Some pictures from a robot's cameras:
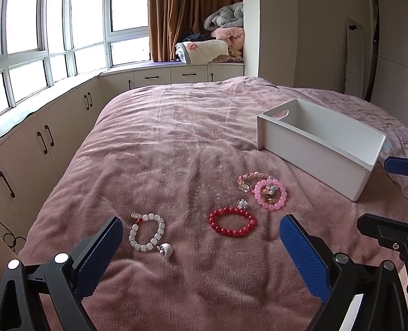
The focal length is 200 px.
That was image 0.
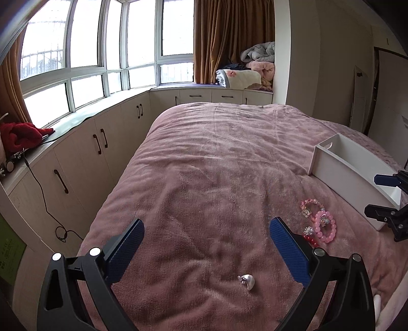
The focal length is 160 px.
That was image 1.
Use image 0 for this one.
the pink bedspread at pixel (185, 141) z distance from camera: 0.508 m.
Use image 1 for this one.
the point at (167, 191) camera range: 0.307 m.
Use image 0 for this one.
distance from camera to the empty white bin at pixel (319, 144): 0.330 m.
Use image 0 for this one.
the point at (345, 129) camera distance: 0.405 m.
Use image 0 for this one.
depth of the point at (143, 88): 0.882 m.
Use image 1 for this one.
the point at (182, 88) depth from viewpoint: 1.542 m.
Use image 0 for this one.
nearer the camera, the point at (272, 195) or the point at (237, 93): The point at (272, 195).
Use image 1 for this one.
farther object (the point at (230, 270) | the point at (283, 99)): The point at (283, 99).
